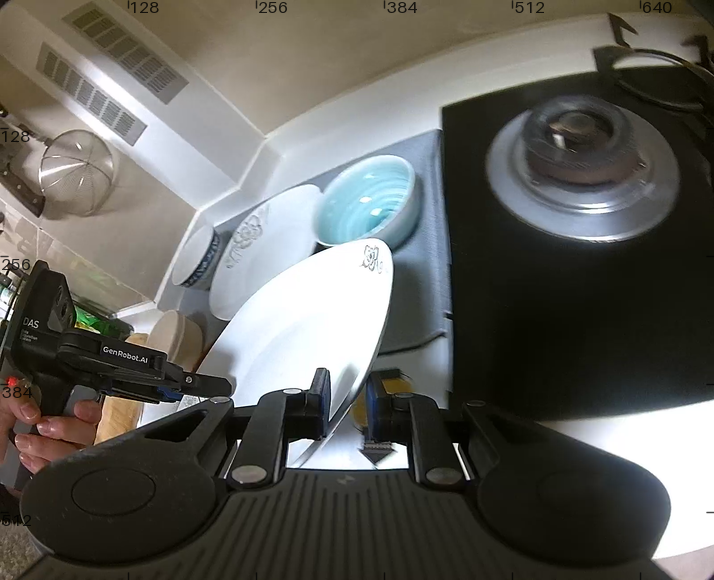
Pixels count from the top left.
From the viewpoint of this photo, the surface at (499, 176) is 289 mm away.
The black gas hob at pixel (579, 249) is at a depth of 213 mm.
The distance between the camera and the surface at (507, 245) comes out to 255 mm.
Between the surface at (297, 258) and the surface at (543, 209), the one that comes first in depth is the surface at (543, 209).
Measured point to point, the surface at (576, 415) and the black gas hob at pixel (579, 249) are 128 mm apart.
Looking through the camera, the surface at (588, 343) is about 183 mm away.
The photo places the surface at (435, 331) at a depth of 256 mm.
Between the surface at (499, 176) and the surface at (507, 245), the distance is 86 mm.
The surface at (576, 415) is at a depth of 167 mm.
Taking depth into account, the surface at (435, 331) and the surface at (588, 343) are 121 mm apart.
